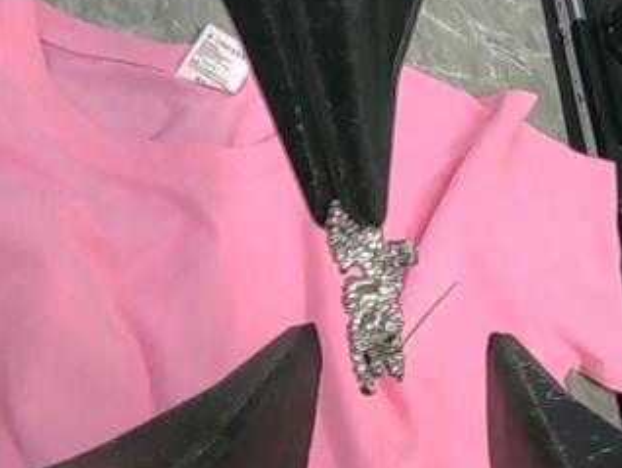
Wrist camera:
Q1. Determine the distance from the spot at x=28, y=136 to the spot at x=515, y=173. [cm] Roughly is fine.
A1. roughly 28 cm

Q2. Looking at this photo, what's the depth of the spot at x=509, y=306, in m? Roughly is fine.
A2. roughly 0.43 m

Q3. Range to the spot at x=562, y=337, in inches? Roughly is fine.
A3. roughly 17 in

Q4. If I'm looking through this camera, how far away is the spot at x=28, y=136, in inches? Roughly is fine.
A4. roughly 15 in

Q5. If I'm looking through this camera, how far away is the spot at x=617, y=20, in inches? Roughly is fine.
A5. roughly 22 in

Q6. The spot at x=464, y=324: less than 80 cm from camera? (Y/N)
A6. Y

